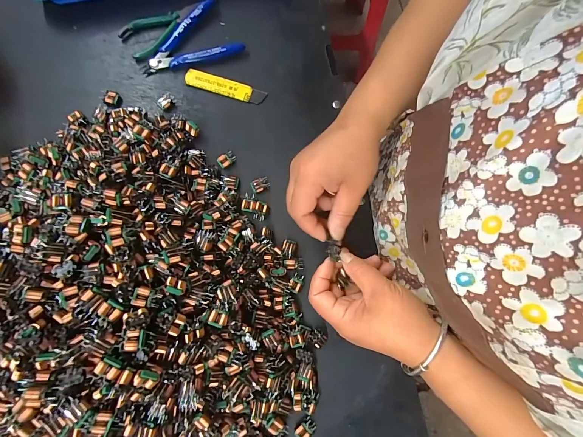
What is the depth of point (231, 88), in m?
0.360
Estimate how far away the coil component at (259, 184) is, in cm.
33.8
